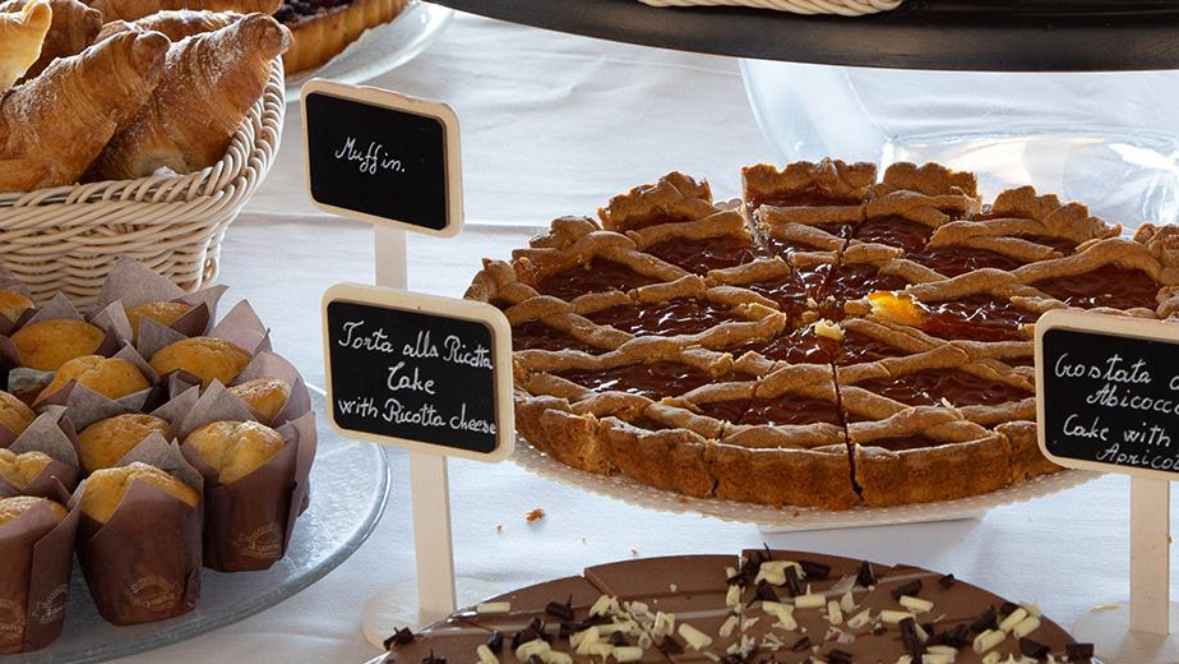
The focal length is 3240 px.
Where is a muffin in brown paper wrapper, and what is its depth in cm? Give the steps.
Location: (146, 547)
Opposite edges: (130, 623), (162, 447)
Size in pixels = sqrt((162 - 130)^2 + (623 - 447)^2) = 179 px
Actual size ≈ 7.0 cm
Distance from the camera = focal length * actual size / size in pixels = 3240 * 7.0 / 179 = 126.7 cm
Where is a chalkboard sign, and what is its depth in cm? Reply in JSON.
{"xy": [1142, 397], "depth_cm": 117.2}
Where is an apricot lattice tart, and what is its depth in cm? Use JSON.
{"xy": [814, 332], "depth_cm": 140.2}
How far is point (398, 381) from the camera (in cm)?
121.2
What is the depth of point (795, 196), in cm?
156.7
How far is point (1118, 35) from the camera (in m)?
1.217
